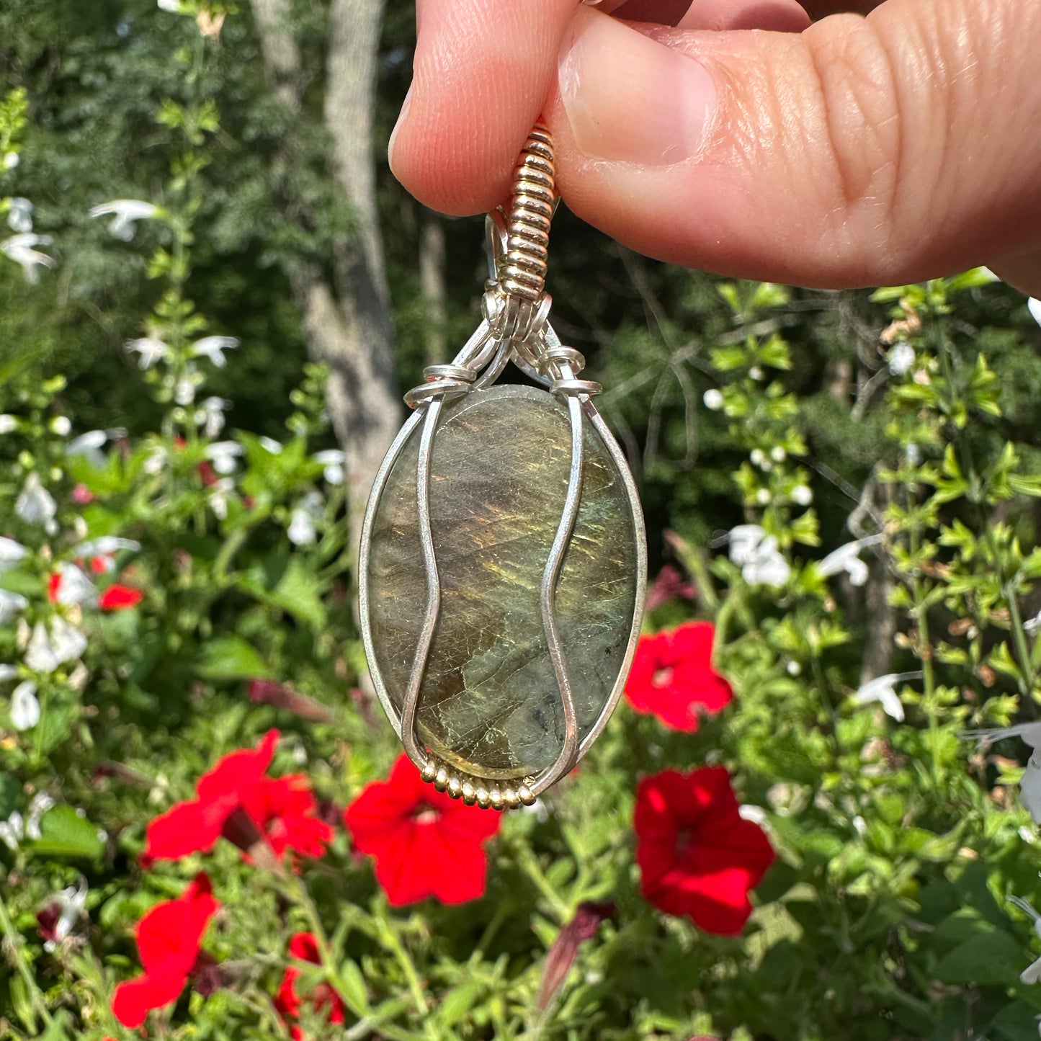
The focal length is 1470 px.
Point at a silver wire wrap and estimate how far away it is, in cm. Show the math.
Position in the image: (468, 374)
Edges: (484, 806), (536, 129)
Size in pixels = sqrt((536 - 484)**2 + (806 - 129)**2) = 679 px
Actual size ~ 5.2 cm
Depth = focal length * actual size / size in pixels = 1470 * 5.2 / 679 = 11.3 cm
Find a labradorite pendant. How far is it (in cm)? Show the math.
Position in the image: (501, 557)
Edges: (490, 802), (537, 130)
Size in pixels = sqrt((537 - 490)**2 + (802 - 130)**2) = 674 px
Actual size ~ 5.2 cm
Depth = focal length * actual size / size in pixels = 1470 * 5.2 / 674 = 11.3 cm
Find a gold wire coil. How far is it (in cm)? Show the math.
Position in the image: (530, 219)
Edges: (521, 296), (540, 123)
Size in pixels = sqrt((540 - 521)**2 + (296 - 123)**2) = 174 px
Actual size ~ 1.3 cm
Depth = focal length * actual size / size in pixels = 1470 * 1.3 / 174 = 11.0 cm
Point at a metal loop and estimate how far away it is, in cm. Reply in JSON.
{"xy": [436, 390], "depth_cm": 11.4}
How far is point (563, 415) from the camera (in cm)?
11.6
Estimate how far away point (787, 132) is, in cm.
11.0
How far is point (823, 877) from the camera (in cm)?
15.1
